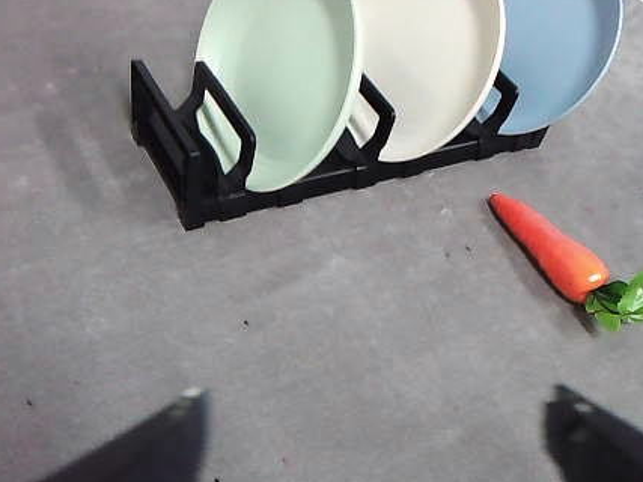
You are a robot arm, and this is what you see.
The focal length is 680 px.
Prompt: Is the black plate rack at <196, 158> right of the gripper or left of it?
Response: Left

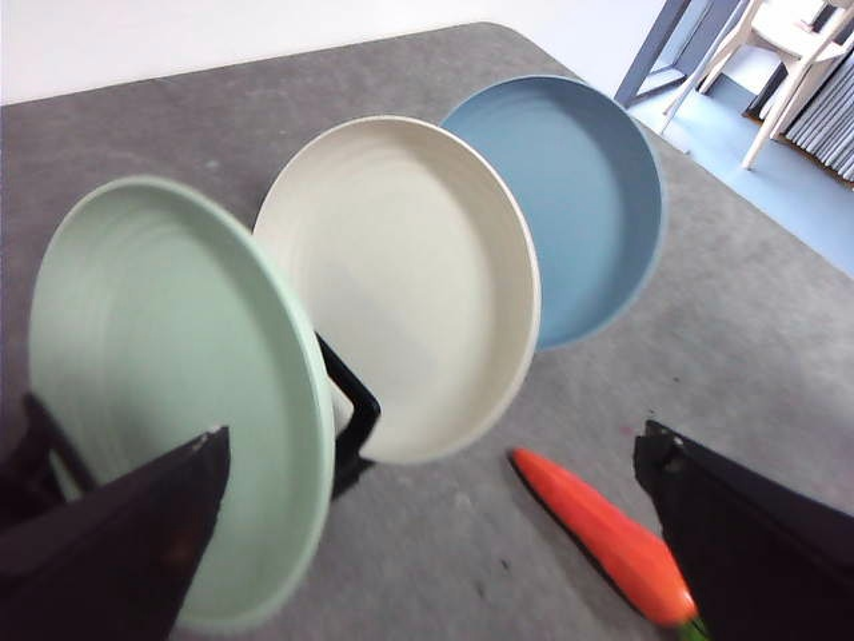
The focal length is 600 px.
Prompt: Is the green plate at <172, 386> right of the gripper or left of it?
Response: Left

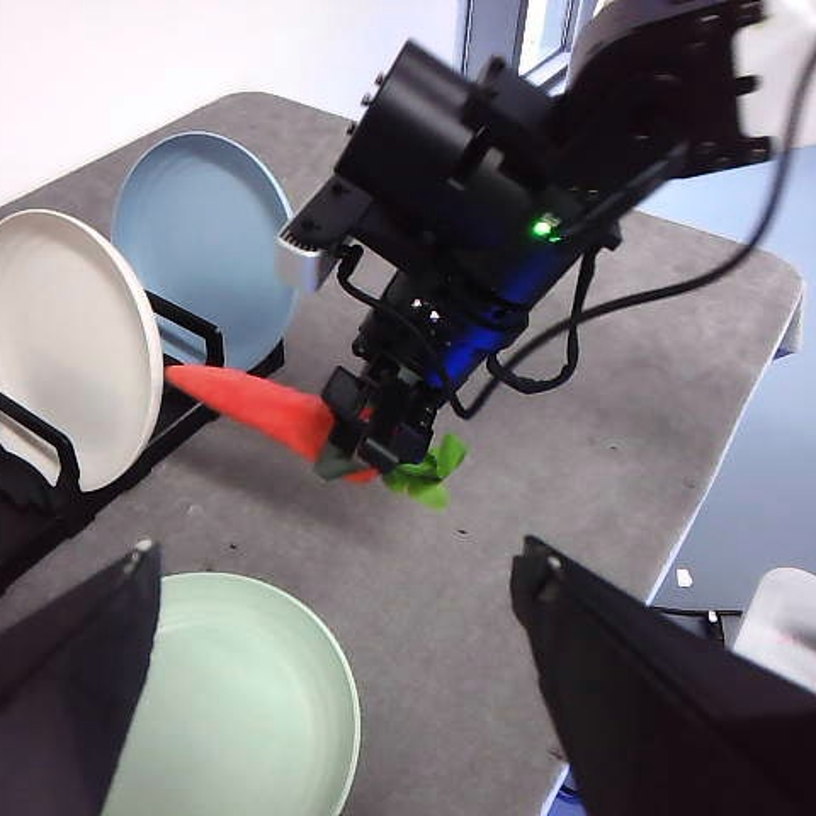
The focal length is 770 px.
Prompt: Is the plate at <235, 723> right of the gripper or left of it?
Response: Left

